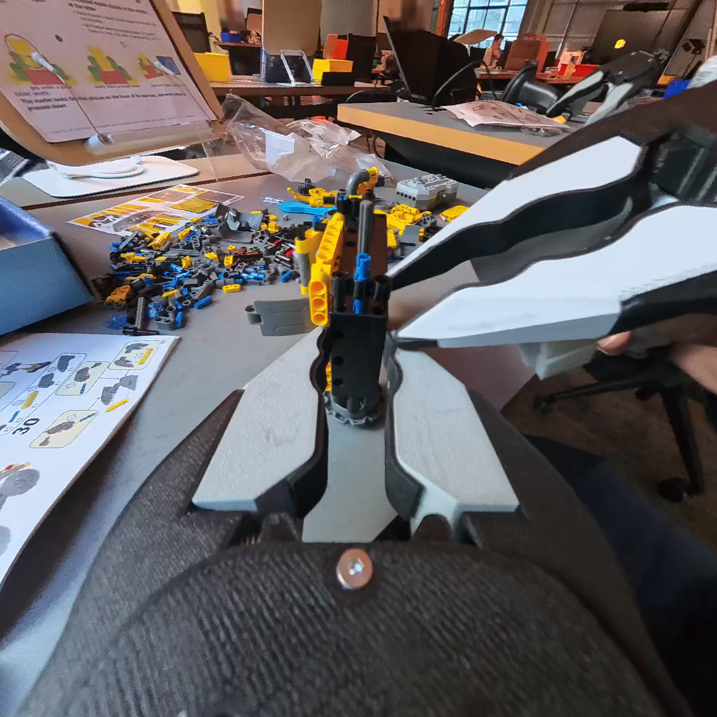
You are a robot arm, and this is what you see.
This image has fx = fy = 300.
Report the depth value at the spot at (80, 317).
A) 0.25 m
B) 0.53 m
A)
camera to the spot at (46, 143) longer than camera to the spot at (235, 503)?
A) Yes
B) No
A)
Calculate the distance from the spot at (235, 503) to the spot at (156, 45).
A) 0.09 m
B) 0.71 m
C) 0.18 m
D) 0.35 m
B)
